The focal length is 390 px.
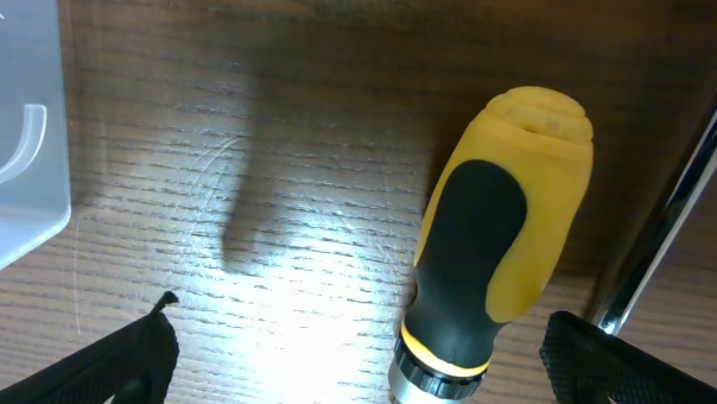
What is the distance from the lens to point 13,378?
135mm

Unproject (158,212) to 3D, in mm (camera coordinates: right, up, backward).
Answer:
(-57, -3, -110)

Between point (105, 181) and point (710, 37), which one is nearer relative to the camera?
point (710, 37)

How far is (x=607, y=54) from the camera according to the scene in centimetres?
8.9

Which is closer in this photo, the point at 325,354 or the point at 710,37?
the point at 710,37

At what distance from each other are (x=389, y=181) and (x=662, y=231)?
2.87 inches

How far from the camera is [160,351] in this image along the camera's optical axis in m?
0.090

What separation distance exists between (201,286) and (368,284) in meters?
0.051

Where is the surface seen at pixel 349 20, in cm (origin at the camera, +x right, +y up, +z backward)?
(-0.2, 4.3, -9.0)

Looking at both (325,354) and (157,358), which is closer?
(157,358)

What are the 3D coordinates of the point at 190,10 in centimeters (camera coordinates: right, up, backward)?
(-4.0, 4.6, -9.2)

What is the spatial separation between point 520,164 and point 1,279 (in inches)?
6.14

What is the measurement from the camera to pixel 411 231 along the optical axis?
0.107 meters

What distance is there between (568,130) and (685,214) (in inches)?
2.21

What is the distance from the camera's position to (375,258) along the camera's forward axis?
0.111m

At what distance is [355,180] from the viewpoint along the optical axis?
0.103m

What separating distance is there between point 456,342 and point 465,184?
3.7 cm

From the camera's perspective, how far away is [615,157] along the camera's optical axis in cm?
9.7

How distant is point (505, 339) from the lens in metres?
0.116

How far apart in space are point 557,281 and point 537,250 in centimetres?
4.3

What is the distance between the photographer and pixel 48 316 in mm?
125
